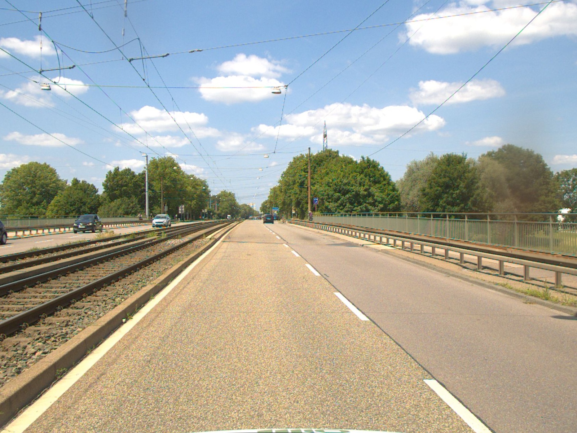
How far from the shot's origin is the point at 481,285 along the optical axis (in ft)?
44.3

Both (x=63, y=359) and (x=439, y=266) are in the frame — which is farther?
(x=439, y=266)

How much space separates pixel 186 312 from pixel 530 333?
4.95 metres

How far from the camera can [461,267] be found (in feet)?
54.5

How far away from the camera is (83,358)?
6.10 m

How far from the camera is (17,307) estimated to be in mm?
9147

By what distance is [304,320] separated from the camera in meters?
8.50

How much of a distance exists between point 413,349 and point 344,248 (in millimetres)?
18442

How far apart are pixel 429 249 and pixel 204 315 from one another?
49.9 feet

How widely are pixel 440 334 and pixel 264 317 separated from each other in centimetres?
247

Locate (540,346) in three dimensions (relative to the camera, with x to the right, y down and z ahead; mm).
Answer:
(3031, 1487, 7108)

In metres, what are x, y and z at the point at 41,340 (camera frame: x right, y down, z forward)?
(-2.72, 1.30, 6.35)

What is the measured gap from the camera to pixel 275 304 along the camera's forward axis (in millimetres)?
9752

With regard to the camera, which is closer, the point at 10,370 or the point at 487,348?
the point at 10,370

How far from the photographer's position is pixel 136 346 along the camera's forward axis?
673 cm

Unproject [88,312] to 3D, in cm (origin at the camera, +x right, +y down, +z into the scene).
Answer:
(-277, 127, 800)

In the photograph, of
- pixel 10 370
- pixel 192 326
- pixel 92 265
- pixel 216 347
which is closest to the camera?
pixel 10 370

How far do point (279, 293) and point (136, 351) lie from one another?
16.2ft

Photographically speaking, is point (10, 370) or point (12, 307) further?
point (12, 307)

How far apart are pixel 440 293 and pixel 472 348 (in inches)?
200

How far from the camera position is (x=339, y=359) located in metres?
6.22

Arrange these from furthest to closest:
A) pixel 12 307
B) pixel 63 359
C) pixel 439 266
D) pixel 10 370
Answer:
pixel 439 266, pixel 12 307, pixel 63 359, pixel 10 370

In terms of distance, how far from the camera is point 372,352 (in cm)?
658
